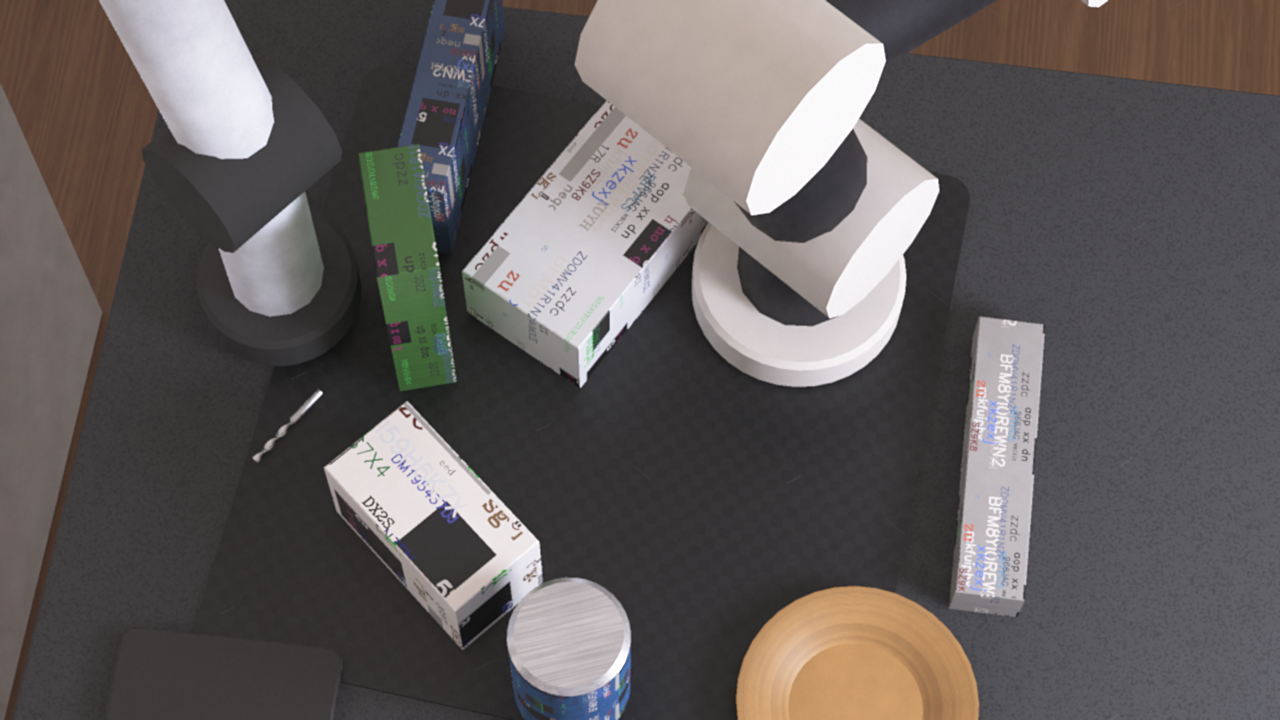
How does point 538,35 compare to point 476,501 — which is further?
point 538,35

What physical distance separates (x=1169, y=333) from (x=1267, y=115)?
19.0 cm

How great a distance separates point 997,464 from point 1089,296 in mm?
161

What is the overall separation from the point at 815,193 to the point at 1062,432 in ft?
1.094

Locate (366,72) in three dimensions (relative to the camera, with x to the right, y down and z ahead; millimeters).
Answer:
(-195, -205, 1780)

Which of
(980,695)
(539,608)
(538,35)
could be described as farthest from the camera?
(538,35)

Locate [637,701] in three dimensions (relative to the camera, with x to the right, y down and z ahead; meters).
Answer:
(-0.002, 0.217, 1.590)

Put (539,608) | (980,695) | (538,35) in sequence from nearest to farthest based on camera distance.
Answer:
1. (539,608)
2. (980,695)
3. (538,35)

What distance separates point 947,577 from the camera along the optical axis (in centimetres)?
162.8

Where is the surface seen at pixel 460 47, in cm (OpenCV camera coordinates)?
(-12.1, -21.0, 168.1)

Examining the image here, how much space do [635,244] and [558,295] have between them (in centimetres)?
6.3

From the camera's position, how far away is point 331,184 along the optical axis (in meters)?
1.740

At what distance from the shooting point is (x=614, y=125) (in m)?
1.687

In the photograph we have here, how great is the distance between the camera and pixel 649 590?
5.317 ft

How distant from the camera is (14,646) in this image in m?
2.267

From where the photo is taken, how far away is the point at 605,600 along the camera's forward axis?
1.502m

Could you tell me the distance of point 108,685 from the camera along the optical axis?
62.77 inches

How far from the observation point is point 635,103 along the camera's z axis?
127.9 cm

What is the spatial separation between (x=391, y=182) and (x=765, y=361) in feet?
0.927

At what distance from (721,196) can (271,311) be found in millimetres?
320

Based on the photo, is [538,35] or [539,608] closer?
[539,608]

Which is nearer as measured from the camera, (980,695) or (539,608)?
(539,608)

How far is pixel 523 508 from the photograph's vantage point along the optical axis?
164.3cm
